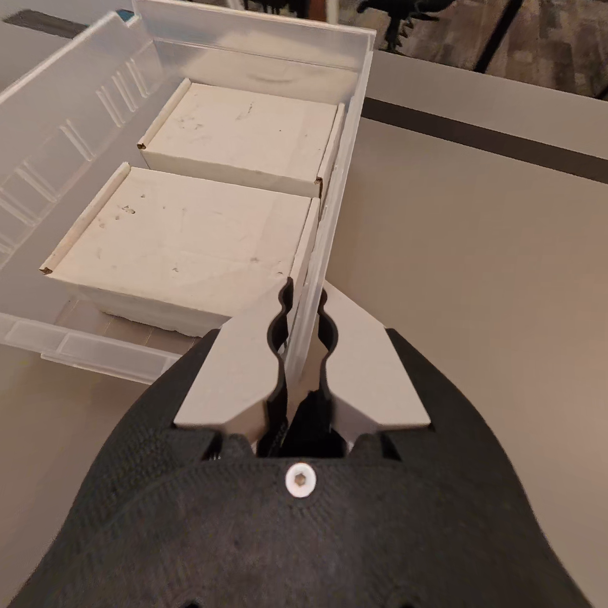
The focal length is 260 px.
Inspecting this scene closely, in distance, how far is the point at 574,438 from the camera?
0.178 m

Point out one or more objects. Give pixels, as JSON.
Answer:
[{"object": "clear plastic bin", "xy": [345, 131]}]

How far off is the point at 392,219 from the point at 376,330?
201 mm

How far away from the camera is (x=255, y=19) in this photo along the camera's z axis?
0.214 metres

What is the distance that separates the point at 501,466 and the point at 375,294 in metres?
0.173

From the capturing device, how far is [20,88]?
16.7 cm

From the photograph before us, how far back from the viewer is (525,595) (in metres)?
0.037

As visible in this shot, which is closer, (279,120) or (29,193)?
(29,193)

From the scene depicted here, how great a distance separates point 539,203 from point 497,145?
9.8 cm

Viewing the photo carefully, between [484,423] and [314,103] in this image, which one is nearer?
[484,423]

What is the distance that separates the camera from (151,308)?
167 millimetres

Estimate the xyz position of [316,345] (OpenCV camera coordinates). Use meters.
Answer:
(0.010, 0.033, 0.202)

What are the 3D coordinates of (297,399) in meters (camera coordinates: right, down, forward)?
(-0.004, 0.069, 0.184)

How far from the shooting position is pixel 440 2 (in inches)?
43.43

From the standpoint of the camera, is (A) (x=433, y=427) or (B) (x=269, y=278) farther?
(B) (x=269, y=278)

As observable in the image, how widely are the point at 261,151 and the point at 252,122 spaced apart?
1.65 inches

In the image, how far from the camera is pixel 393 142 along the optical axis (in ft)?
1.022

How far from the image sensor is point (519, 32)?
7.286 feet
